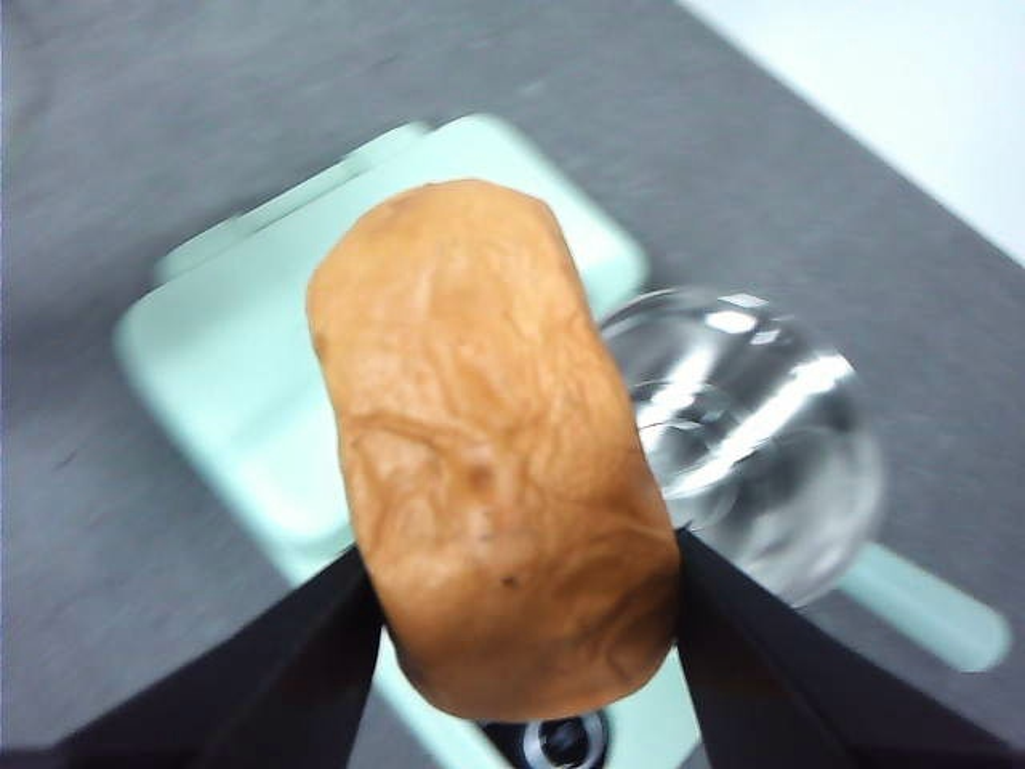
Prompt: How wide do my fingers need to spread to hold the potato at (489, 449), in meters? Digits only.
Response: 0.04

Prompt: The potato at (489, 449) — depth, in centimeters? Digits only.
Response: 10

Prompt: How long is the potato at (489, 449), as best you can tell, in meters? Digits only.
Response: 0.09

